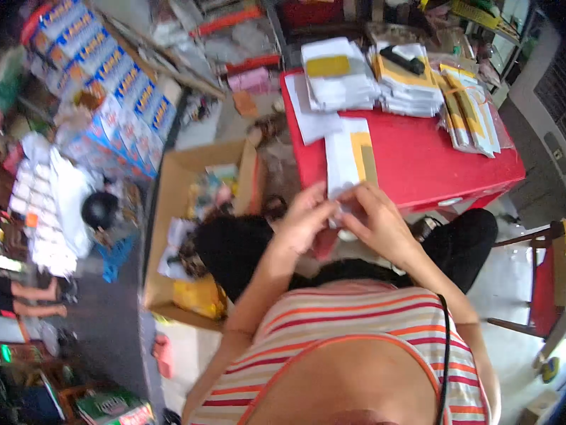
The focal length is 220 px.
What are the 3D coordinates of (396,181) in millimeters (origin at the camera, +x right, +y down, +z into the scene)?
(236, -66, 409)

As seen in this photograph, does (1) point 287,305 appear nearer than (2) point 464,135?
Yes

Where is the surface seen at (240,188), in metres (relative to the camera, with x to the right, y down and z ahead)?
(-0.149, -0.085, 0.753)

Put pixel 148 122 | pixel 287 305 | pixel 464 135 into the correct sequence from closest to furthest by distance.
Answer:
pixel 287 305
pixel 464 135
pixel 148 122

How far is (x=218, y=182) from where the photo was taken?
100.6cm

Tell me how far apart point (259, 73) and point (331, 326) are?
137.3 centimetres

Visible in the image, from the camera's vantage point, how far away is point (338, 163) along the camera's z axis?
14.97 inches

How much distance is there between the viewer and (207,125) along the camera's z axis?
116.9 centimetres

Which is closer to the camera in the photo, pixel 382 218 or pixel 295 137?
pixel 382 218

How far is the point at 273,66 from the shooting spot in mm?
1151

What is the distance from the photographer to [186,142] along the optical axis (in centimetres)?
117.4

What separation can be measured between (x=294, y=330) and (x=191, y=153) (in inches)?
46.11

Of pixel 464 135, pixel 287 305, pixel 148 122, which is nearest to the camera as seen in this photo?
pixel 287 305

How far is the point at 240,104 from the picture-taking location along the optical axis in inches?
43.33

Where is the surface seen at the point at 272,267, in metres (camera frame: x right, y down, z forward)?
(-0.016, 0.085, 0.327)

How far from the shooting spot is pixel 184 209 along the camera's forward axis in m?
1.048

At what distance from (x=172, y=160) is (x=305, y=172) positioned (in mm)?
1043

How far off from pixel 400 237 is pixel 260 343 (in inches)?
8.64

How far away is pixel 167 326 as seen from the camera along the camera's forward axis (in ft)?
3.053

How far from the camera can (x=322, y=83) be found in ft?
1.292

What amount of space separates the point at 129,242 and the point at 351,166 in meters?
1.081

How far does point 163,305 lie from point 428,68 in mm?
1317

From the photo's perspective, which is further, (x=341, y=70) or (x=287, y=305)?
(x=341, y=70)
